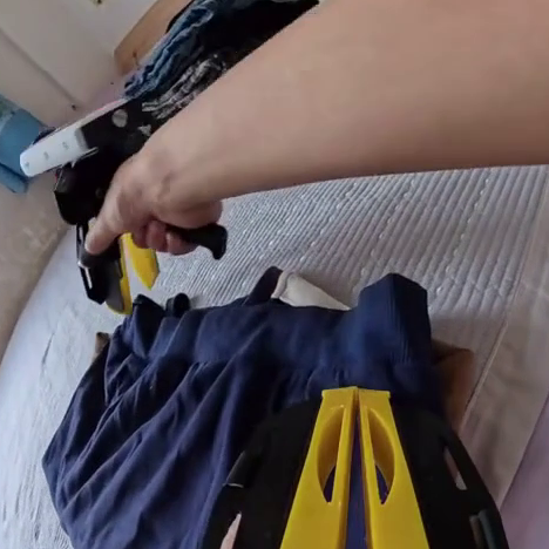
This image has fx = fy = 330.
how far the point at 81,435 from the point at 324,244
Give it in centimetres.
37.2 centimetres
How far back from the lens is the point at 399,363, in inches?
6.4 inches
